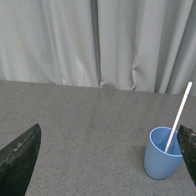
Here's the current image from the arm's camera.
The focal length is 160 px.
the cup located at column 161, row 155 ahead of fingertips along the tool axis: 136 mm
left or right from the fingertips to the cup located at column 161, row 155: right
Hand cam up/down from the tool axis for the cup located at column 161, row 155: down
